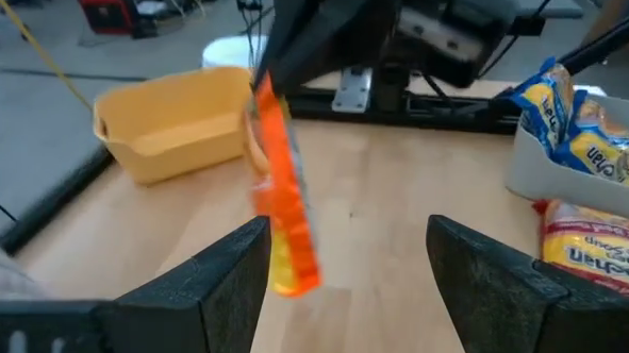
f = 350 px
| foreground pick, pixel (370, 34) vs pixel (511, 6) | Pixel (511, 6). |
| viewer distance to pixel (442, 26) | 179 mm. |
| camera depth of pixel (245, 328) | 82 mm. |
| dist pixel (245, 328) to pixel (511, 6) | 177 mm. |
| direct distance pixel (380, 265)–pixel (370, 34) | 217 mm. |
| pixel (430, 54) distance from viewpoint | 206 mm. |
